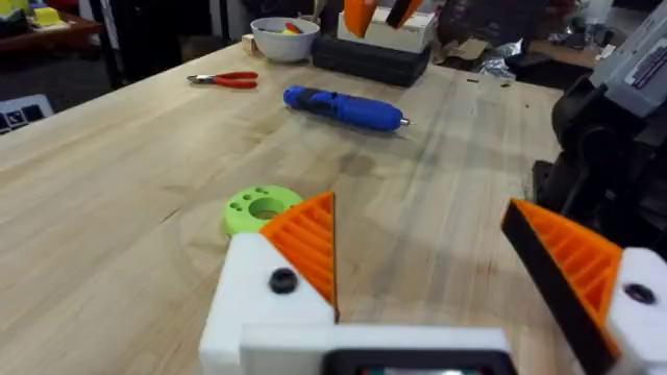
Along the viewing direction, how far away is the blue screwdriver @ [344, 107]?
[A] 0.610 m
[B] 1.046 m

[A] 0.610 m

What depth would a depth sensor at the camera report for the bright green disc @ [258, 206]?
[A] 0.731 m
[B] 0.245 m
[C] 1.263 m
[D] 0.423 m

[D] 0.423 m

Do you think the white bowl @ [283, 36] or point [366, 217] is closer to the camera?
[A] point [366, 217]
[B] the white bowl @ [283, 36]

[A] point [366, 217]

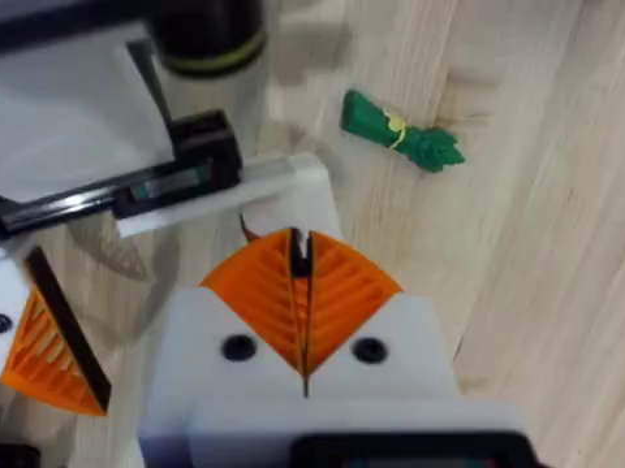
Along the viewing direction, how far away is the green vegetable @ [402, 130]?
[A] 0.365 m
[B] 0.099 m
[C] 0.190 m
[D] 0.701 m

[A] 0.365 m

What depth would a depth sensor at the camera report for point [612, 381]?
[A] 0.532 m
[B] 1.108 m
[C] 0.256 m

[A] 0.532 m

Do you think the holder @ [280, 181] or point [246, 324] is closer to the camera?
[A] point [246, 324]
[B] the holder @ [280, 181]

[A] point [246, 324]

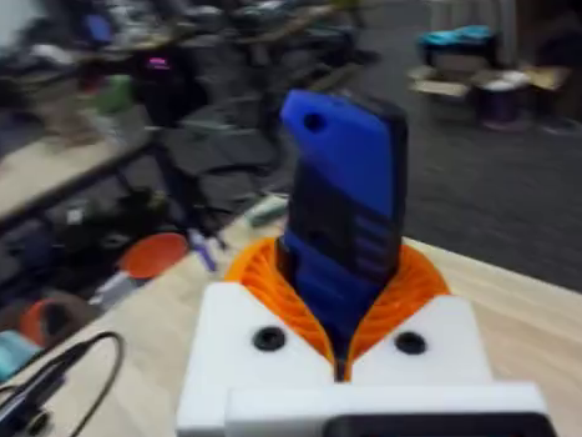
Along the viewing direction, how far away is point [1, 104]?
[A] 4.534 m
[B] 8.121 m
[C] 14.544 m
[D] 26.047 m

[A] 4.534 m

What depth would a depth sensor at the camera report for point [217, 95]?
[A] 5.999 m
[B] 3.933 m

[B] 3.933 m

Do you think point [266, 217] or point [507, 41] is closer to the camera?
[A] point [507, 41]
[B] point [266, 217]

[B] point [266, 217]

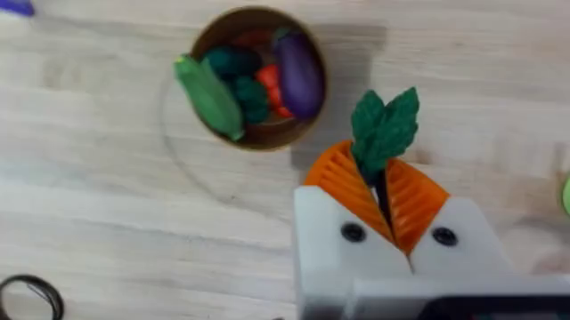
Along the viewing direction, how far away is the bucket @ [252, 82]?
[A] 0.359 m
[B] 0.774 m

[A] 0.359 m

What depth would a depth sensor at the camera report for point [59, 245]?
[A] 0.459 m
[B] 0.227 m
[C] 0.929 m

[A] 0.459 m

